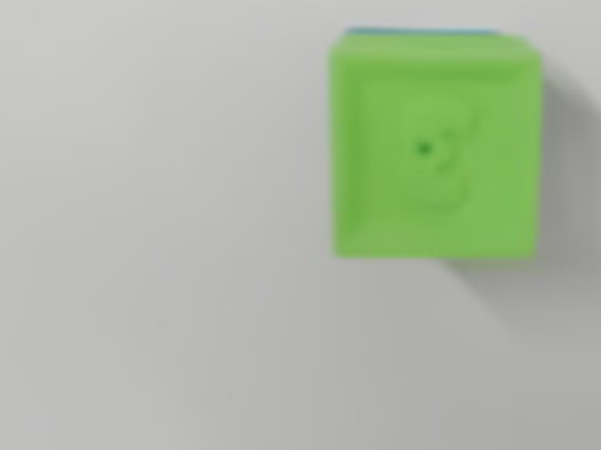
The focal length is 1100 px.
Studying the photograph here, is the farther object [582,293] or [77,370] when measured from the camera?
[77,370]

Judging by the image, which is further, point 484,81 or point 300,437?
point 300,437

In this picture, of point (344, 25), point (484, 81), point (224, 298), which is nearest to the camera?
point (484, 81)

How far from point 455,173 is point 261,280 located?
137mm

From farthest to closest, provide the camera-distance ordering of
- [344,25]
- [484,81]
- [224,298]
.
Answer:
[224,298]
[344,25]
[484,81]

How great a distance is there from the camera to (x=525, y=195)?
0.283 m

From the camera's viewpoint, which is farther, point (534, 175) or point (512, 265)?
point (512, 265)

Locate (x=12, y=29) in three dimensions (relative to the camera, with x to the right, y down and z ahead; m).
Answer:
(-0.096, -0.066, 0.394)

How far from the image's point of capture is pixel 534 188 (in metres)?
0.281

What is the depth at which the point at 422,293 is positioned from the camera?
0.400 meters

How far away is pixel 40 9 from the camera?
0.391m

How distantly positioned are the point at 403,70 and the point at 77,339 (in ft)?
0.636

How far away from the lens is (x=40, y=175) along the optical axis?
0.406 m

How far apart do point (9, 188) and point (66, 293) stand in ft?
0.138

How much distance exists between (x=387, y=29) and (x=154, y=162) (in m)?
0.095

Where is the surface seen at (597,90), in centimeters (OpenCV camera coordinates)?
(10.2, -4.7, 37.4)

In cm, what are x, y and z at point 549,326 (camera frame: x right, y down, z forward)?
(9.1, 3.7, 39.8)

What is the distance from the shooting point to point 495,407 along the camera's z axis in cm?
40.8

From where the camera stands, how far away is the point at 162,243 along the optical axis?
1.337ft

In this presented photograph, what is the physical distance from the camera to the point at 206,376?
418 mm

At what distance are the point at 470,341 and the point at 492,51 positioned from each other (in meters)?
0.142

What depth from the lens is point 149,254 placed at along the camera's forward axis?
0.409 meters

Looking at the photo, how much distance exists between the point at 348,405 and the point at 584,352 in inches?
3.56
